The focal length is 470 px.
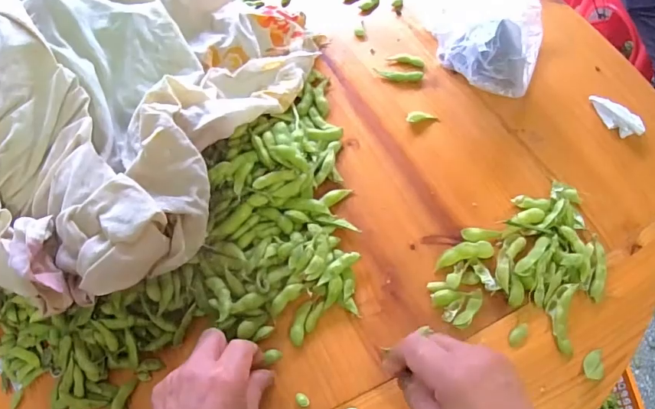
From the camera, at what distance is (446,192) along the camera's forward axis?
43.5 centimetres

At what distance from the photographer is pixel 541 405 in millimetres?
334

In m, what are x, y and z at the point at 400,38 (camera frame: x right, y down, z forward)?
(0.091, -0.207, 0.550)

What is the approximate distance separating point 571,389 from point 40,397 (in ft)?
1.630

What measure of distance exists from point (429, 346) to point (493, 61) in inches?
12.05

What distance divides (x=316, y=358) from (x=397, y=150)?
0.219 meters

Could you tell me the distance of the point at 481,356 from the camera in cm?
28.1

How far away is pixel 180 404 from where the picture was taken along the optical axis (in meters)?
0.284

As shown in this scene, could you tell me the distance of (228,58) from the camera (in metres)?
0.480

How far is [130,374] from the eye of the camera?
0.378 m

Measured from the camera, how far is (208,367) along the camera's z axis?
0.298 metres

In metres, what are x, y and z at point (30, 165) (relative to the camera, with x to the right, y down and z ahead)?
(-0.267, -0.046, 0.366)

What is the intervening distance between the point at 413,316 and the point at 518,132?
231 mm

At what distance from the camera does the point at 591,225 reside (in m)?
0.404

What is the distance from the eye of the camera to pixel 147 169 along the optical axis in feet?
1.163

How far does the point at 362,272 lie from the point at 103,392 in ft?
0.846

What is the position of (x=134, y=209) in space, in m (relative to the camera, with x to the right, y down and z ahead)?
(-0.143, 0.001, 0.332)
